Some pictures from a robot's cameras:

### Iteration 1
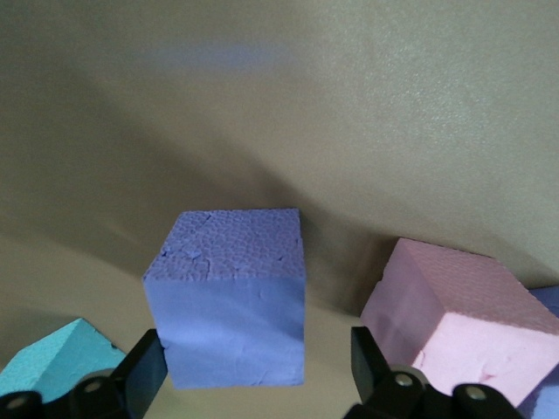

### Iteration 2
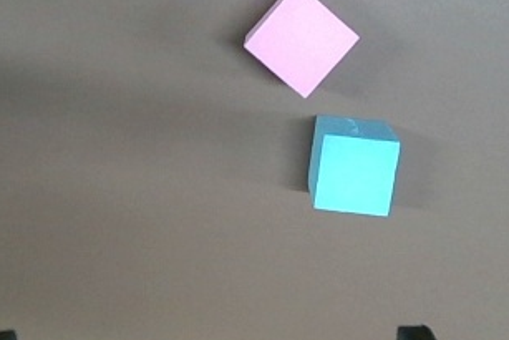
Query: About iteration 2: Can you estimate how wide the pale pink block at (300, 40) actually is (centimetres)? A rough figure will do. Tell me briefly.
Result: 6 centimetres wide.
